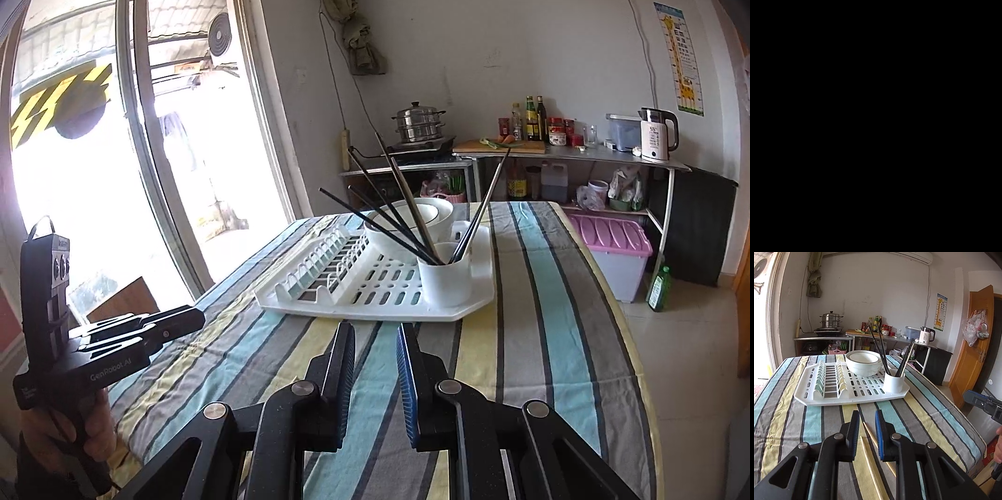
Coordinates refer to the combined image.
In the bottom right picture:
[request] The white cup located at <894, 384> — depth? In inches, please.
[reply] 14.9 in
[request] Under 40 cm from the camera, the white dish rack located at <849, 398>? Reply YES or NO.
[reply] YES
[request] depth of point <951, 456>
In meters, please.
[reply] 0.200 m
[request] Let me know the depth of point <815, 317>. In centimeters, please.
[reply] 143.2 cm
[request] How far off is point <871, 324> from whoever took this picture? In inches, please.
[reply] 63.7 in
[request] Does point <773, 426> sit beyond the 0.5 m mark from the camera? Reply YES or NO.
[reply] NO
